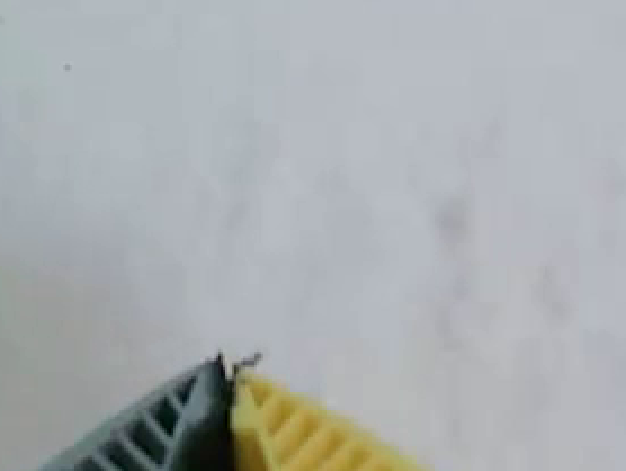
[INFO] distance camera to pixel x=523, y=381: 0.192 meters
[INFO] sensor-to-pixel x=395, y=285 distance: 0.197 meters
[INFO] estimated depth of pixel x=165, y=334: 0.194 meters
